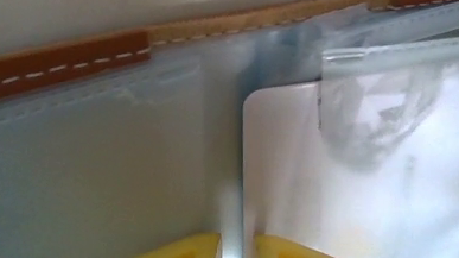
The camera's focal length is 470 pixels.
### Say the card holder at <16, 73> is blown leftward. Does it drift toward the edge or the middle of the image?
A. the middle
B. the edge
B. the edge

### Turning the camera which way, right or left, would fail to move the white credit card at <383, 153> toward the centre of the frame?
A. right
B. left
B. left

